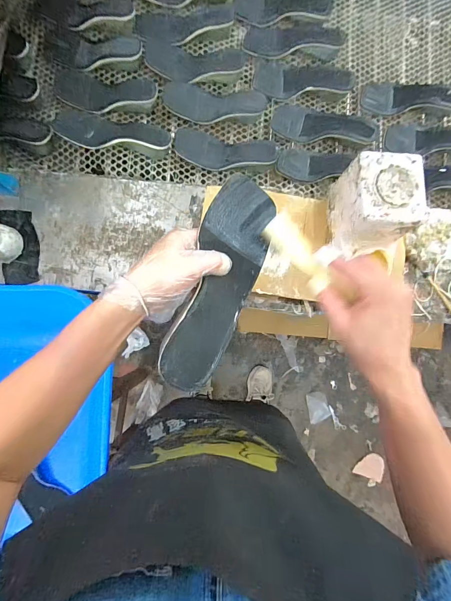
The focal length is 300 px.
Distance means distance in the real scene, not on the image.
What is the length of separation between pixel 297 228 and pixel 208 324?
34.8 cm

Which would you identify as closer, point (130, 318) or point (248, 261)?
point (130, 318)

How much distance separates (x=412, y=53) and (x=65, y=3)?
0.800 metres

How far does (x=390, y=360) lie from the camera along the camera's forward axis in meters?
0.259

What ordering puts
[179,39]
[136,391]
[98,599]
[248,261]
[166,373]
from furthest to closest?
[136,391], [179,39], [248,261], [166,373], [98,599]

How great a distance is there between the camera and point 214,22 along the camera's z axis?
2.235 ft

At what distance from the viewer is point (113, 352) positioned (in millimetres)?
281

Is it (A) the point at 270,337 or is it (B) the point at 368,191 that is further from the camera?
(A) the point at 270,337

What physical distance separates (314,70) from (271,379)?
1064 mm

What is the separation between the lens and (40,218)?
0.610 metres

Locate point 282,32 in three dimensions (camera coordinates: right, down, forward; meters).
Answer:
(0.130, -0.611, 0.686)

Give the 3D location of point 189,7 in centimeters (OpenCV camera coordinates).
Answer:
(-8.1, -66.5, 68.3)

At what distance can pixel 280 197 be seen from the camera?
55.8cm

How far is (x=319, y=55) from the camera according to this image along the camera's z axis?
2.249 feet

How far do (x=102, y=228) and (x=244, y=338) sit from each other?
84.2 cm

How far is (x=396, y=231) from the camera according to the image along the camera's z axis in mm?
489

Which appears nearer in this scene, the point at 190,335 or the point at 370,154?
the point at 190,335

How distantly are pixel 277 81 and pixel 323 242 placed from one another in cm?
40.7

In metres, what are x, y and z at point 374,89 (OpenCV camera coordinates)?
(0.345, -0.489, 0.698)

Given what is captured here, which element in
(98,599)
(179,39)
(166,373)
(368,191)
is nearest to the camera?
(98,599)

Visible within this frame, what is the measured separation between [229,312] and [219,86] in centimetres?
61.5

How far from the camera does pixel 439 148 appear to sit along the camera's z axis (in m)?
0.673

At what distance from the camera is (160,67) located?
0.665m
